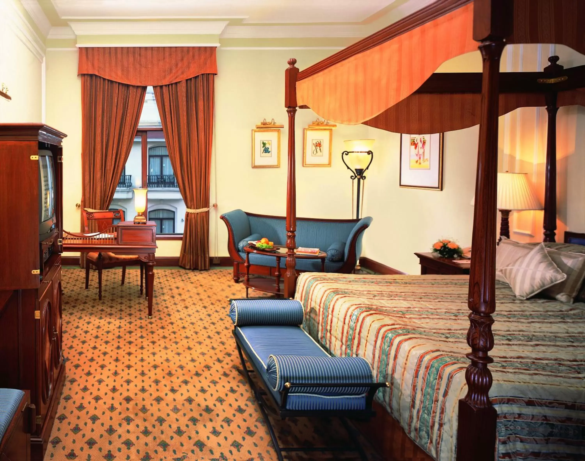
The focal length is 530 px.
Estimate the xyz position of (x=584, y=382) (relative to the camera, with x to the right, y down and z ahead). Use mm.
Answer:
(1276, 667, 2307)

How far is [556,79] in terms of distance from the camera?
443 cm

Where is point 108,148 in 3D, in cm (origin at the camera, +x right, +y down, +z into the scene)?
(-305, -137, 876)

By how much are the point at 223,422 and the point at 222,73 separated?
6671mm

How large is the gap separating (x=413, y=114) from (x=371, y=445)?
283cm

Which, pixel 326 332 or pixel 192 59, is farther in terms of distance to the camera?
pixel 192 59

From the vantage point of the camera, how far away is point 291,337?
399 centimetres

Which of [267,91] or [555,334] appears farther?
[267,91]

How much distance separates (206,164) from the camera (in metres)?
8.90

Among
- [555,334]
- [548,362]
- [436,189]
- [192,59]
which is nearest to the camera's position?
[548,362]

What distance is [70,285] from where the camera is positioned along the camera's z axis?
24.7 feet

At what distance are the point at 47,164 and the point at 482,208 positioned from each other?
2584 mm

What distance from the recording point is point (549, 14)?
215 cm

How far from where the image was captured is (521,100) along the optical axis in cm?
470

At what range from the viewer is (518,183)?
479 cm

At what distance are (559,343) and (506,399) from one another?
2.86 ft

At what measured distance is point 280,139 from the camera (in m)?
9.02

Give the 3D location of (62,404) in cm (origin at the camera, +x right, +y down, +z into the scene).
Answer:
(-165, 125, 379)

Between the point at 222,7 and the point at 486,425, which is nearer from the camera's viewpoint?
the point at 486,425

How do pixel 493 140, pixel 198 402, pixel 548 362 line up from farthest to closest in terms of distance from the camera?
pixel 198 402, pixel 548 362, pixel 493 140

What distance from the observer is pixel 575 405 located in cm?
220

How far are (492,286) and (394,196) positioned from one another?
6.20 meters

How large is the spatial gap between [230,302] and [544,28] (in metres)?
3.35
